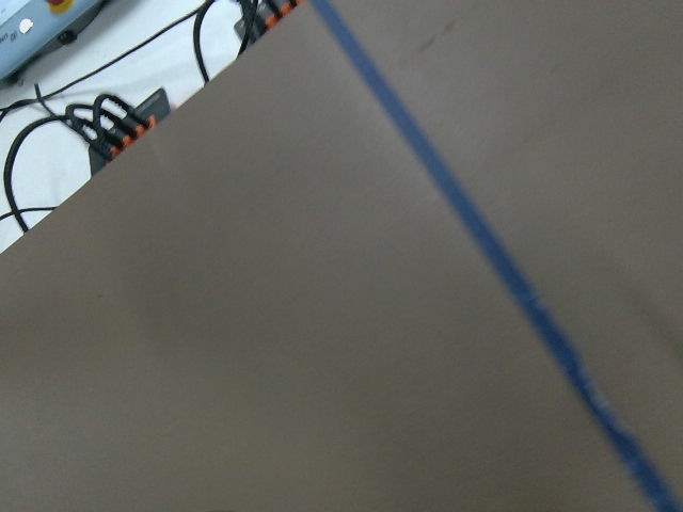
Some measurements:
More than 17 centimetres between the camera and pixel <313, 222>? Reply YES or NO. YES
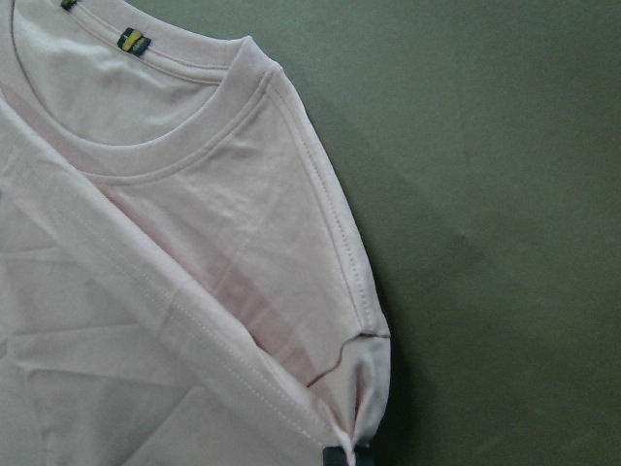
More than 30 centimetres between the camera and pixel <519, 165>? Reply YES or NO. NO
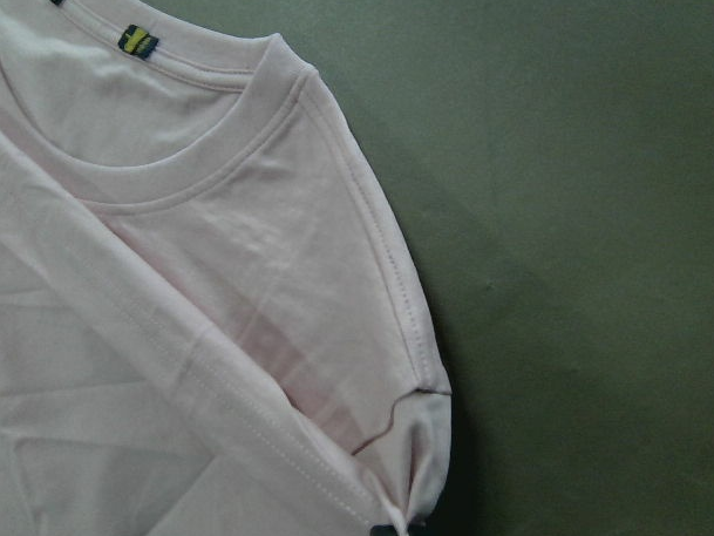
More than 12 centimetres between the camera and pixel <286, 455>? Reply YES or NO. YES
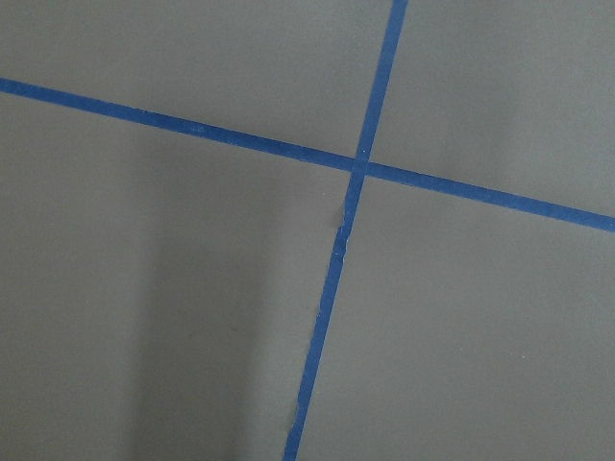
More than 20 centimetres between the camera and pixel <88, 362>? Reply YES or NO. YES
